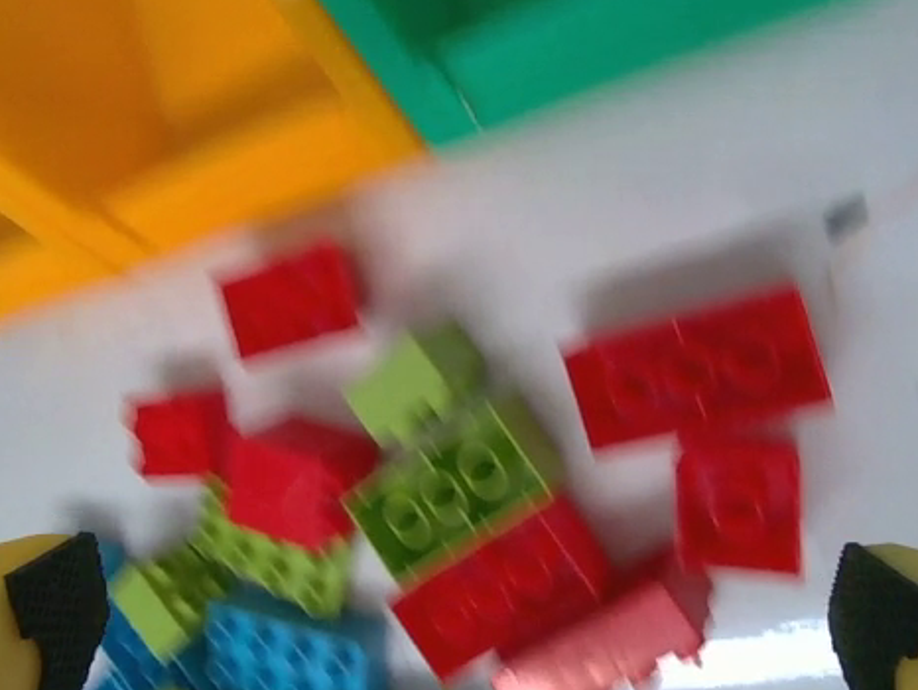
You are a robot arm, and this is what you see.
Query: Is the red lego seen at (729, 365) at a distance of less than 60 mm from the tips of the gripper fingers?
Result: No
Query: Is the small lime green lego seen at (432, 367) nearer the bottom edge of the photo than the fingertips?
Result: No
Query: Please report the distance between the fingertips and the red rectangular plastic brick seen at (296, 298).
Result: 166 mm
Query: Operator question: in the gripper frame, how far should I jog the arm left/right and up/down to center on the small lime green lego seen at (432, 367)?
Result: Left by 10 mm / down by 47 mm
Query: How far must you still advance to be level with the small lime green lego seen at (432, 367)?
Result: 122 mm
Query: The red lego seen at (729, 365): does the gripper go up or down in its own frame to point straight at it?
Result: Down
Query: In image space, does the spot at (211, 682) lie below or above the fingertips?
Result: Below
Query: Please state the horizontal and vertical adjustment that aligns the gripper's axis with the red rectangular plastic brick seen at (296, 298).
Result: Left by 54 mm / down by 39 mm
